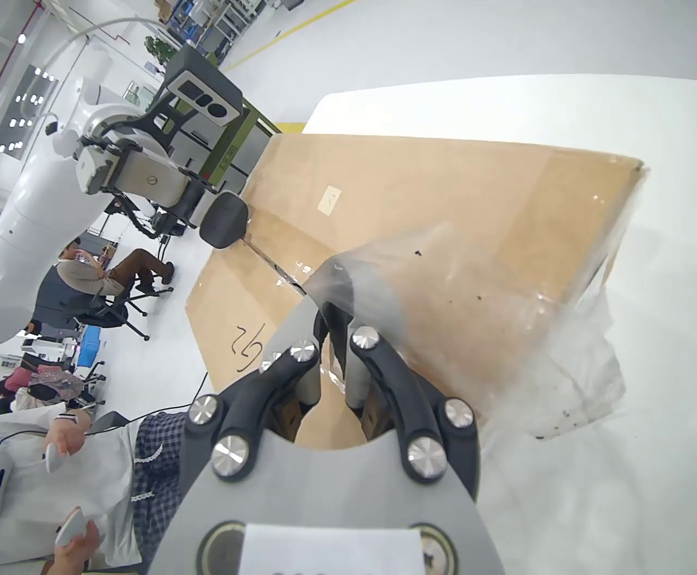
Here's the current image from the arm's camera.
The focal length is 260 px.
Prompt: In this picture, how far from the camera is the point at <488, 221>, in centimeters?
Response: 11.7 cm from the camera.

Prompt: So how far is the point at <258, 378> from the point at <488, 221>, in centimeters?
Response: About 11.6 cm.

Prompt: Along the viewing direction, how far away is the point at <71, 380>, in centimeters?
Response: 279.7 cm or so.

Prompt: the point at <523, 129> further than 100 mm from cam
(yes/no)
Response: yes

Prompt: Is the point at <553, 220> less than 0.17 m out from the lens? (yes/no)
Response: yes

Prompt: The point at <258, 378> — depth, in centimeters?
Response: It's roughly 7.4 cm from the lens.

